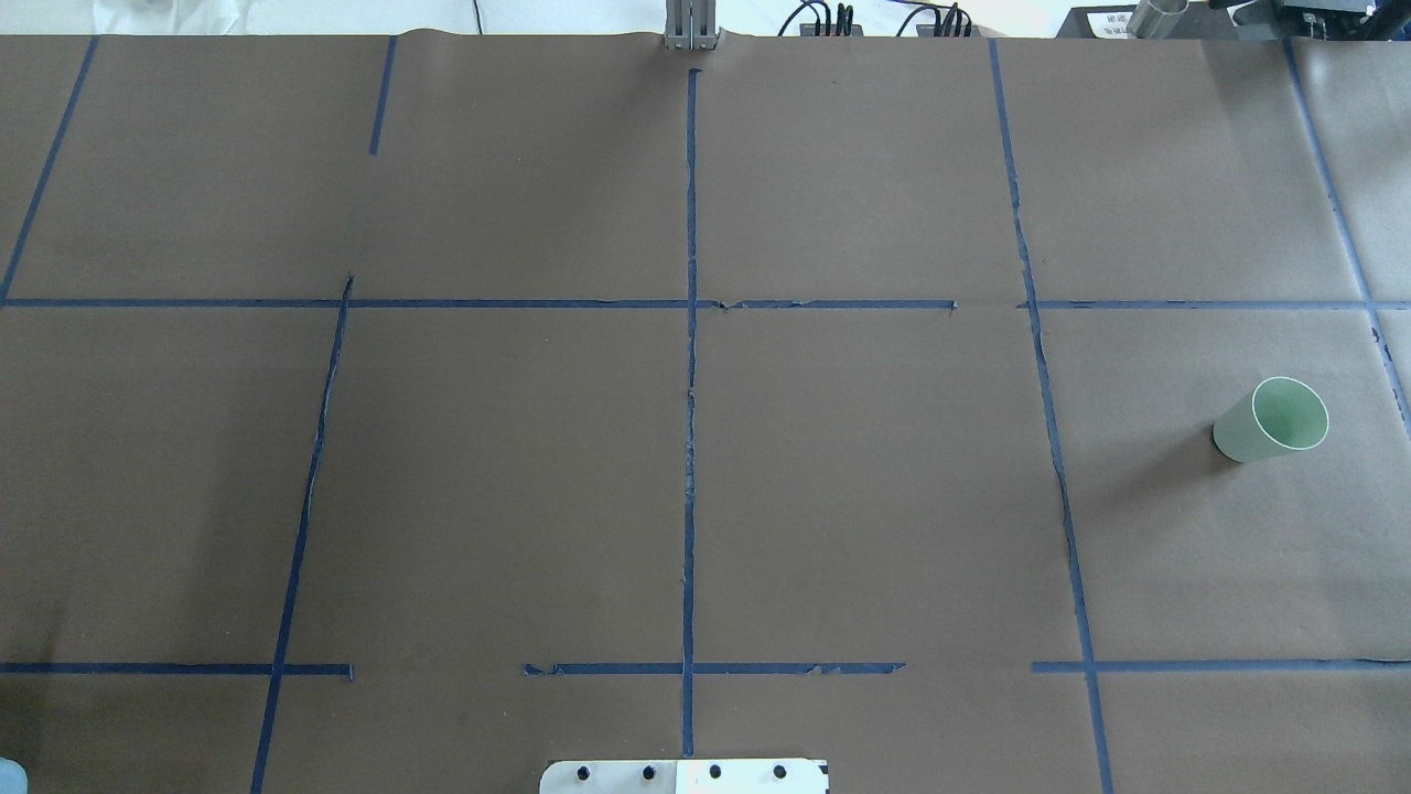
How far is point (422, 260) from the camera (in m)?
0.917
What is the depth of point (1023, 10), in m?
1.190
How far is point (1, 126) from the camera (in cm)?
97.8
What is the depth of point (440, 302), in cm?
89.7
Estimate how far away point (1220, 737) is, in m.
0.738
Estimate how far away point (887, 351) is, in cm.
88.2
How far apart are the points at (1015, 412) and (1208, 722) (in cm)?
35.0
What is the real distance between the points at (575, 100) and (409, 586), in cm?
63.4
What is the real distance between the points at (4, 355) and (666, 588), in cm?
79.2
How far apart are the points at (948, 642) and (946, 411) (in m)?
0.247
